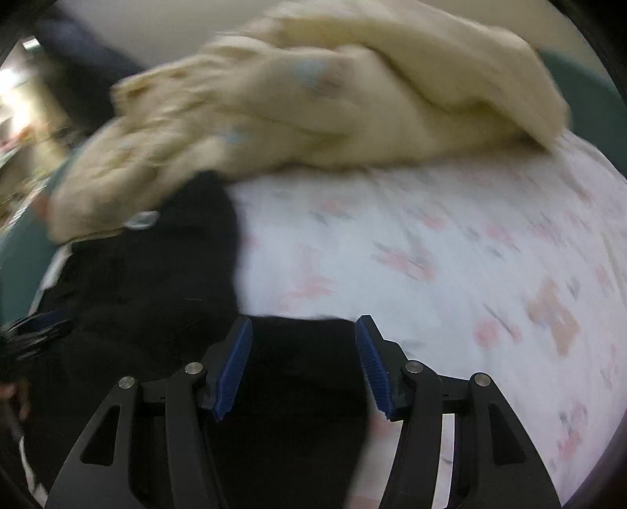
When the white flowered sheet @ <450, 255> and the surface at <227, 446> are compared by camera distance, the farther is the white flowered sheet @ <450, 255>.
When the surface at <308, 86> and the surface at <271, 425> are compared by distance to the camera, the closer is the surface at <271, 425>.
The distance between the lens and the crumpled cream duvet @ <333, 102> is 185 millimeters.
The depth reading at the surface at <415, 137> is 211 millimeters.
